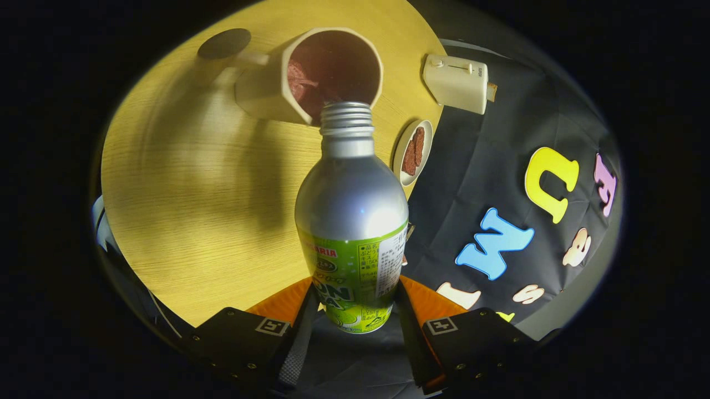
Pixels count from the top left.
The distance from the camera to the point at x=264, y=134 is 17.8 centimetres.
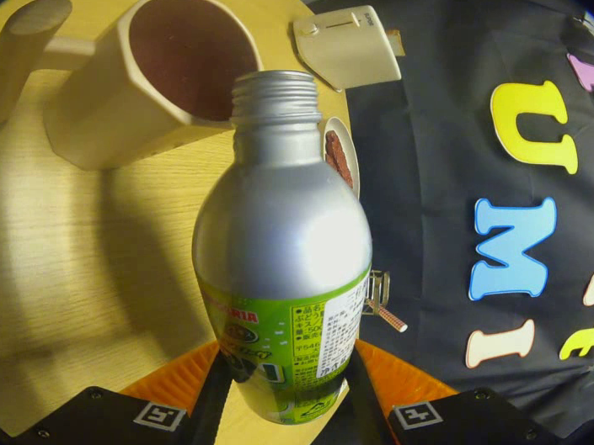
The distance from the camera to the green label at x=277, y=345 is 8.5 centimetres.
